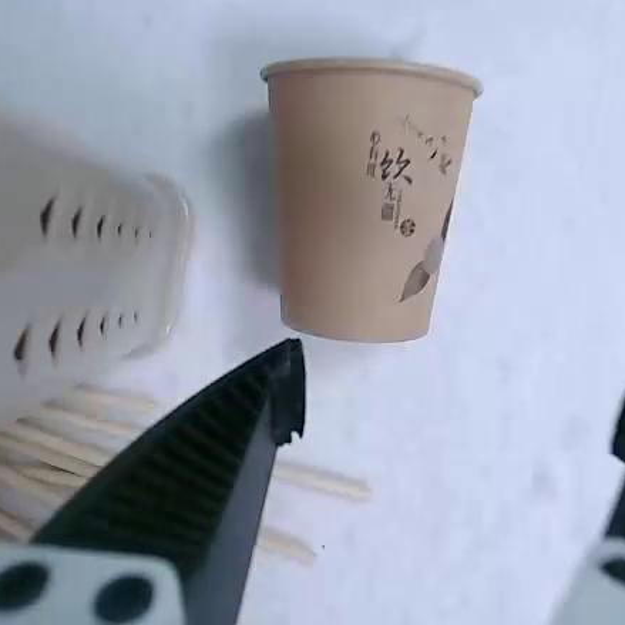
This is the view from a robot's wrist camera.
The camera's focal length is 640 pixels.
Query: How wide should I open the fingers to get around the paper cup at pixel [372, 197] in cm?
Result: ~5.8 cm
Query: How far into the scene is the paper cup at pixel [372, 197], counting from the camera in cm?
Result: ~19.5 cm
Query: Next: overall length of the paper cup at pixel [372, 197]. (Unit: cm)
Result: ~8.5 cm
